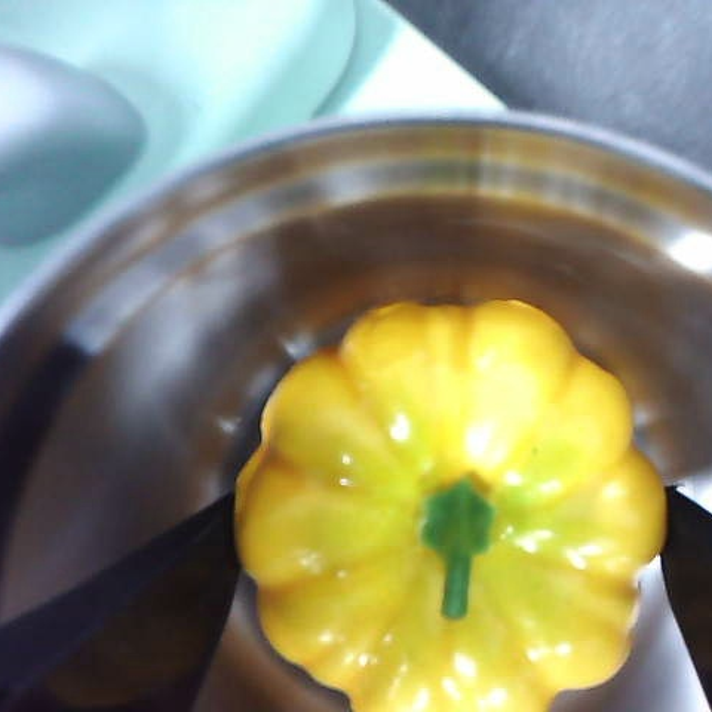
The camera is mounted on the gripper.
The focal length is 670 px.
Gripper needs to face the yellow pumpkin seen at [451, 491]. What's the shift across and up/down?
Left 0 mm; up 18 mm
